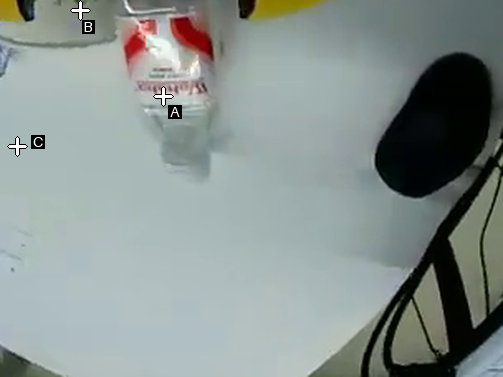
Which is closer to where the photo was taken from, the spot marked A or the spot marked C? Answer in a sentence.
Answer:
Of the spot marked A and the spot marked C, nearest the camera position is the spot marked A.
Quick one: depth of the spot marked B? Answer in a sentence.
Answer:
The spot marked B lies at roughly 14.7 cm from the camera.
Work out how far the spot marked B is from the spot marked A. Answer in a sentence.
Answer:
The distance from the spot marked B to the spot marked A is 6.4 cm.
